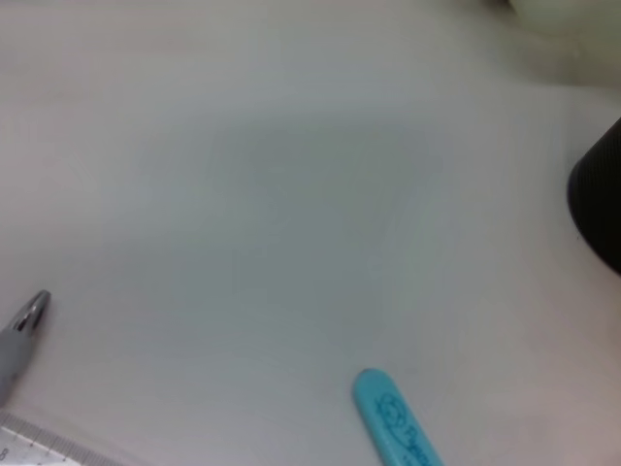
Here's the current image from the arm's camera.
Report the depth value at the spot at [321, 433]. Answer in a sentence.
The range from the camera to the spot at [321, 433] is 19 centimeters.
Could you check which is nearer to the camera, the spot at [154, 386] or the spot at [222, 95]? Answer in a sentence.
The spot at [154, 386] and the spot at [222, 95] differ in depth, and the closer of them is the spot at [154, 386].
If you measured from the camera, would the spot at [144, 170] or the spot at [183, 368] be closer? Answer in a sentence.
Looking at the spot at [144, 170] and the spot at [183, 368], what sits nearer the lens is the spot at [183, 368].
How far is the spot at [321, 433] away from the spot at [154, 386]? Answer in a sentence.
The spot at [321, 433] and the spot at [154, 386] are 6 centimeters apart.
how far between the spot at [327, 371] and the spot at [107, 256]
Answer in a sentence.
The distance from the spot at [327, 371] to the spot at [107, 256] is 9 centimeters.
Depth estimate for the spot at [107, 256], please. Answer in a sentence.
From the viewpoint of this photo, the spot at [107, 256] is 21 centimeters away.
